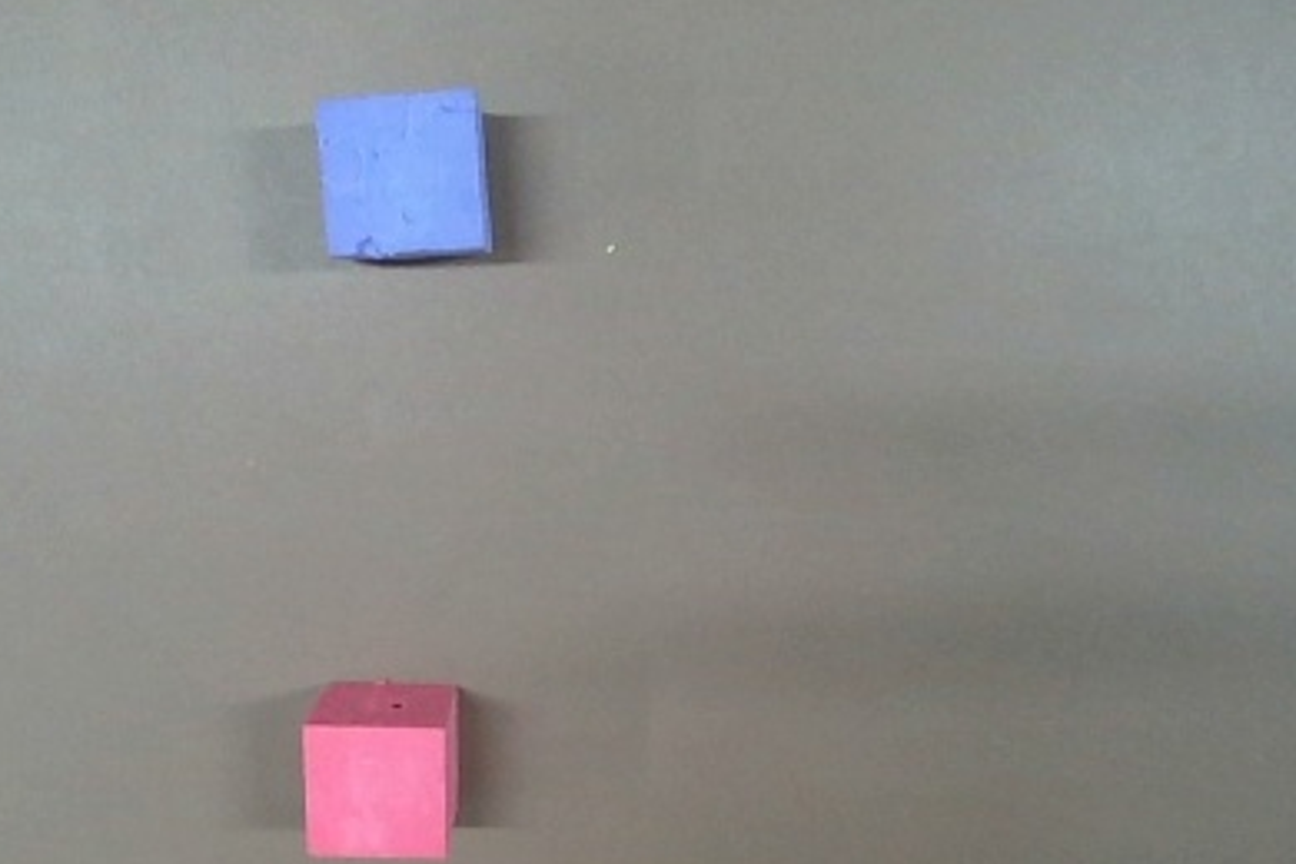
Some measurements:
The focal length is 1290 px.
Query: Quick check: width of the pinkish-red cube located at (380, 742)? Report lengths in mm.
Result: 63 mm wide.
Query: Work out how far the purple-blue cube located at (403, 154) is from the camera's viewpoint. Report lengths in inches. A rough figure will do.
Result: Estimated at 19 in.
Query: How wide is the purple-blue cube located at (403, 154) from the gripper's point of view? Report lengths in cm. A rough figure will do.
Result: Around 6 cm across.
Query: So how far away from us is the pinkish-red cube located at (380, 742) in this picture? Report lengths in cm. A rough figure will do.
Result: 54 cm.
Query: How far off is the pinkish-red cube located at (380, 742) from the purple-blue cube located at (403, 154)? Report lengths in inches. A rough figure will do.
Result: About 9 in, straight-line.
